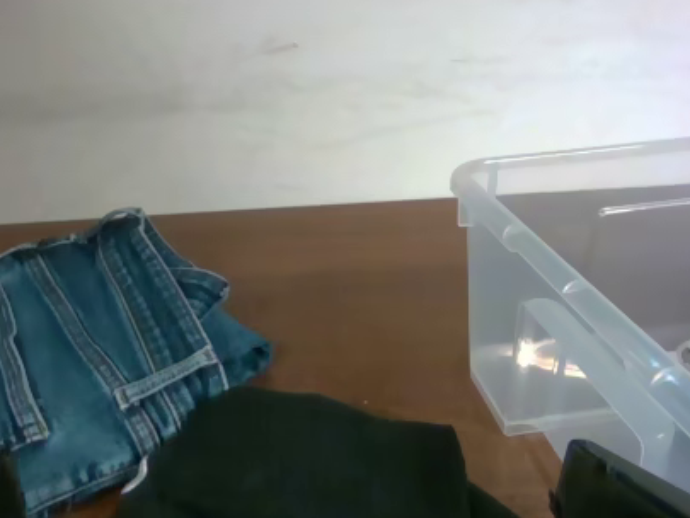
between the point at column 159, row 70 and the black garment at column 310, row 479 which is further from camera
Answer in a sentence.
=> The point at column 159, row 70, it's more distant.
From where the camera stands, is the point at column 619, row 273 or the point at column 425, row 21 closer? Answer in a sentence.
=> The point at column 619, row 273 is closer.
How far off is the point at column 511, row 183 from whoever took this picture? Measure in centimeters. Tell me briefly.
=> Roughly 33.5 cm from the viewpoint.
